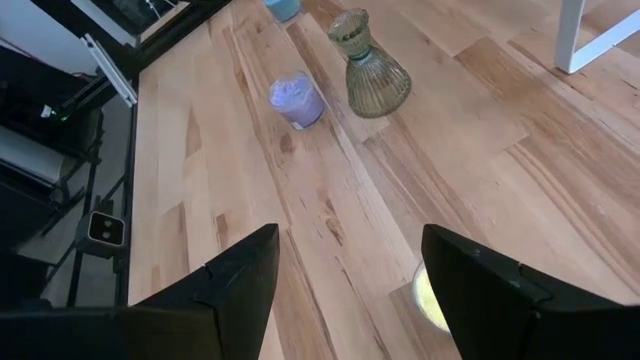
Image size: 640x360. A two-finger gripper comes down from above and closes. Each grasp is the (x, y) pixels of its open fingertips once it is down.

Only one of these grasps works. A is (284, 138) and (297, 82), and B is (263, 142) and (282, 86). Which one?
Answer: A

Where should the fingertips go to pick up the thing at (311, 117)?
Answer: [[278, 126], [326, 86]]

